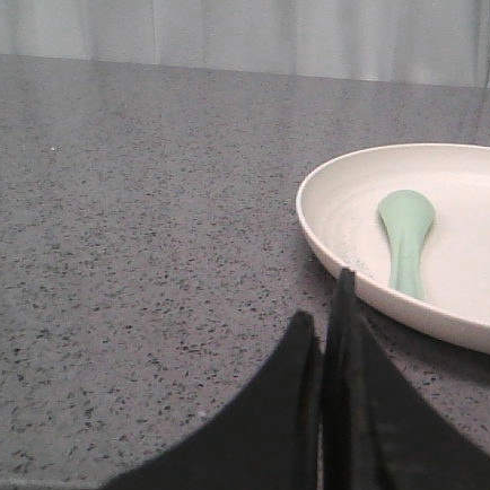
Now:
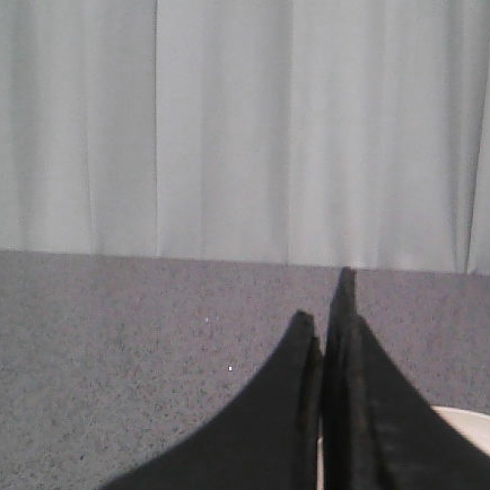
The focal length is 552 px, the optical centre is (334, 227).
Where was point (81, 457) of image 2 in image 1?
[85, 185]
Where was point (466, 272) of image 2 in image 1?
[487, 86]
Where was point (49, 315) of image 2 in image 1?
[44, 98]
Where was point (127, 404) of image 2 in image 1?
[131, 154]
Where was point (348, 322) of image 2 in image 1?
on the gripper
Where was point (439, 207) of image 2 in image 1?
[462, 9]
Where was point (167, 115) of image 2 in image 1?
out of view
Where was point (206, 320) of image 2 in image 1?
[211, 107]
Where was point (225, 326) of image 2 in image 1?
[232, 112]
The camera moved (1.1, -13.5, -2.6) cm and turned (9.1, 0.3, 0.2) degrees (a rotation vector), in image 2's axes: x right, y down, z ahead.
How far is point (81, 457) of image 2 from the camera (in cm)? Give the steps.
In image 1: (85, 185)
Lens distortion: small
Without the rotation = (85, 185) rotated by (-9.1, -0.3, -0.2) degrees = (81, 274)
Parallax in y = 274 − 457 = -183 px
Pixels from centre = 274 − 227 = 47 px
Depth = (focal length × move down − pixels from centre × move ahead) ÷ parallax = (552 × (-13.5) − 47 × (-2.6)) ÷ (-183) = (-7452 − (-122.2)) ÷ (-183) = -7329.8 ÷ (-183) = 40.1 cm
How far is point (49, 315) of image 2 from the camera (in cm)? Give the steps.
In image 1: (44, 98)
Lens distortion: small
Without the rotation = (44, 98) rotated by (-9.1, -0.3, -0.2) degrees = (47, 189)
Parallax in y = 189 − 315 = -126 px
Pixels from centre = 189 − 227 = -38 px
Depth = (focal length × move down − pixels from centre × move ahead) ÷ parallax = (552 × (-13.5) − (-38) × (-2.6)) ÷ (-126) = (-7452 − 98.8) ÷ (-126) = -7550.8 ÷ (-126) = 59.9 cm
